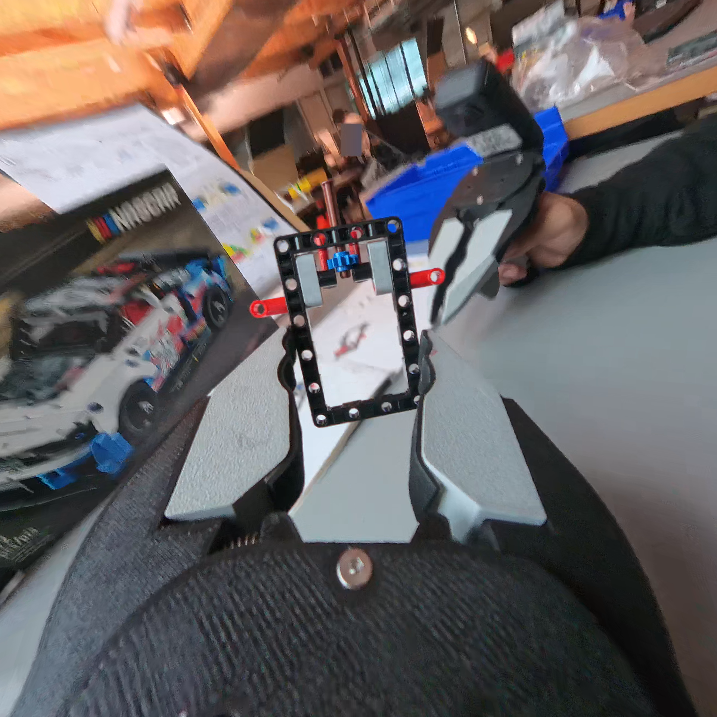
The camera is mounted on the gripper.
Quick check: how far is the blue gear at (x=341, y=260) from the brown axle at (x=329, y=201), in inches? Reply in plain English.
The actual distance between the blue gear at (x=341, y=260) and the brown axle at (x=329, y=201) is close to 2.3 in.
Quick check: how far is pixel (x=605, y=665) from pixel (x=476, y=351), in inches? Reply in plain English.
The actual distance between pixel (x=605, y=665) and pixel (x=476, y=351) is close to 10.1 in.
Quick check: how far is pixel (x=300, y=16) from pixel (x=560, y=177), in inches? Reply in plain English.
The actual distance between pixel (x=300, y=16) and pixel (x=560, y=177) is close to 274.2 in.
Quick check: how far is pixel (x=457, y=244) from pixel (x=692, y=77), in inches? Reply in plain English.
The actual distance between pixel (x=457, y=244) and pixel (x=692, y=77) is close to 20.0 in.
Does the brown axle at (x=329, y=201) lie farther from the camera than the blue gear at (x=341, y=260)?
yep
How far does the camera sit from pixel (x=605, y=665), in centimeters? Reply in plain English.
Measured from the camera, pixel (x=605, y=665) is 4.1 cm away.
